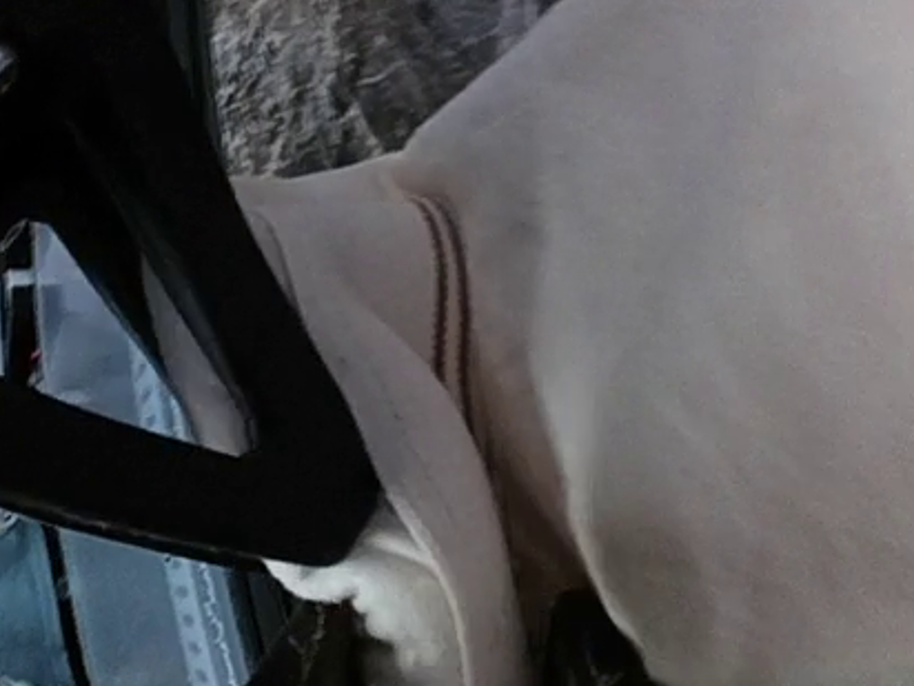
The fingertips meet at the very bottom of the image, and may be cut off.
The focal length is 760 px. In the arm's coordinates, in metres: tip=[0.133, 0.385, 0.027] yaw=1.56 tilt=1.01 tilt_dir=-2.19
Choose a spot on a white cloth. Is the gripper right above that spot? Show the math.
White cloth: at (808, 198)
Going straight down, the gripper lands at: (447, 660)
Gap right in the picture ≈ 0.044 m
Gap up in the picture ≈ 0.057 m
Picture right, in the arm's axes = (cos(yaw), sin(yaw)) = (cos(1.56), sin(1.56)) = (0.011, 1.000)
Picture up, in the arm's axes = (-sin(yaw), cos(yaw)) = (-1.000, 0.011)
Move = gap right × picture right + gap up × picture up = 0.044 × (0.011, 1.000) + 0.057 × (-1.000, 0.011) = (-0.057, 0.045) m
Goal = tip + move = (0.133, 0.385) + (-0.057, 0.045) = (0.076, 0.430) m
Length of the move = √((-0.057)² + 0.045²) = 0.073 m
Lined up (within 0.02 m)? 0.073 ≥ 0.02, so no
